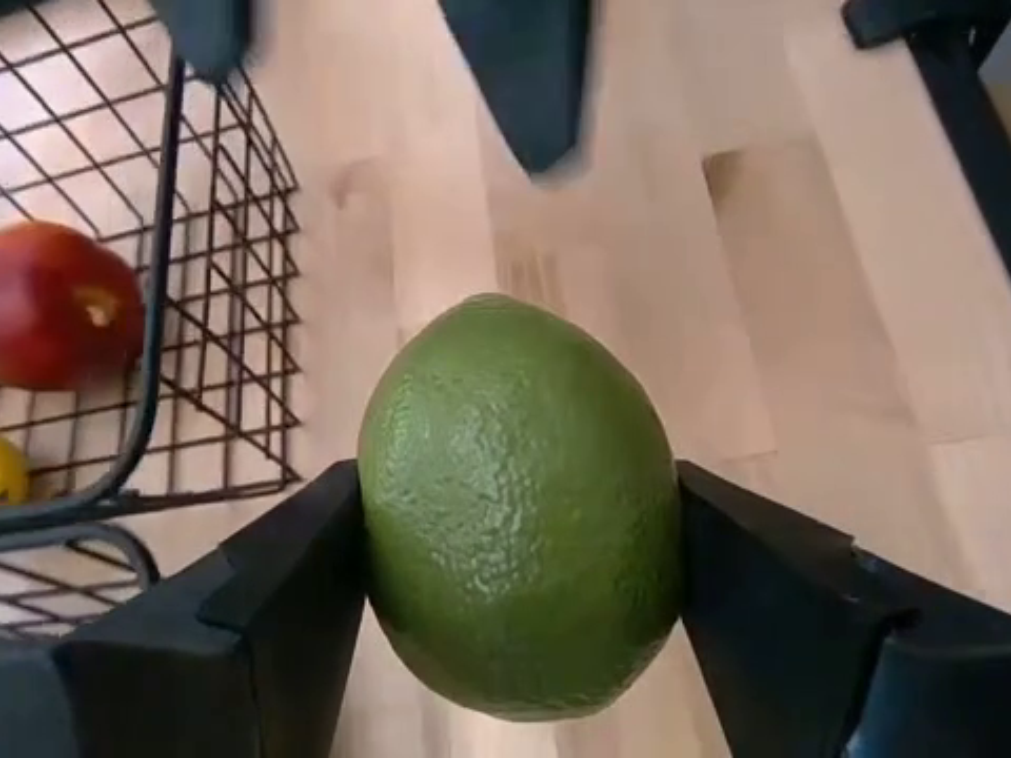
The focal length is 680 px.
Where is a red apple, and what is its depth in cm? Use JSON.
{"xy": [36, 306], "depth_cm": 28.7}
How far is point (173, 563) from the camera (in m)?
0.294
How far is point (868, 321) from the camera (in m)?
0.252
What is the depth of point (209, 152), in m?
0.372
